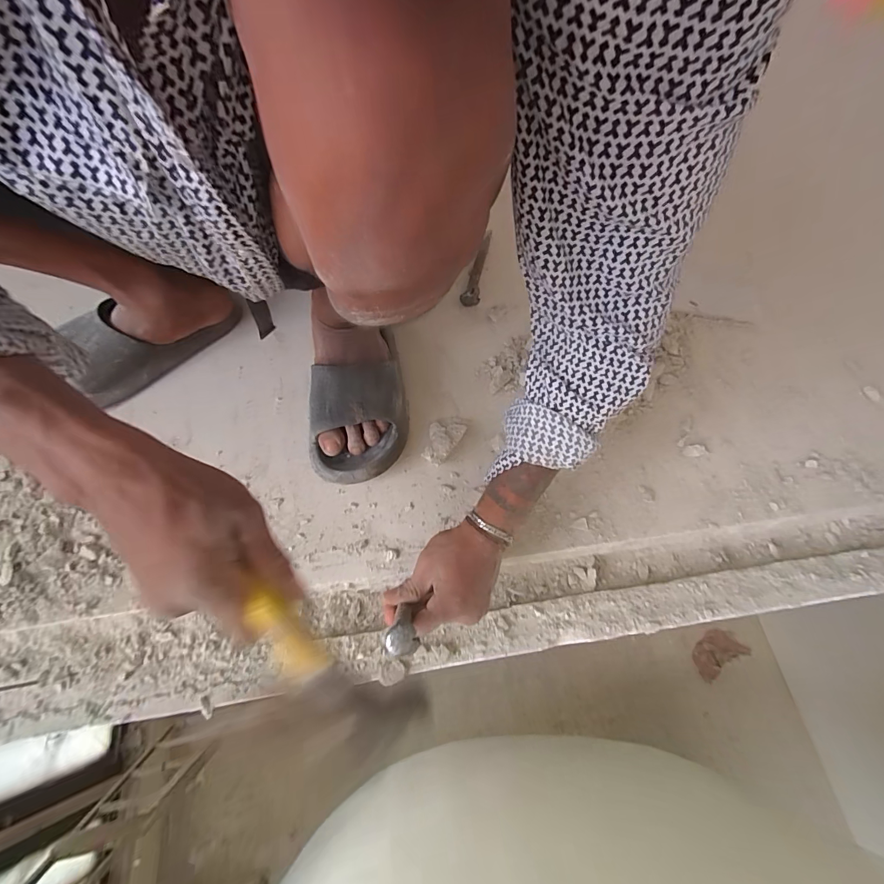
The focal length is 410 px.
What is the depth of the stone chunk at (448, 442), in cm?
51.3
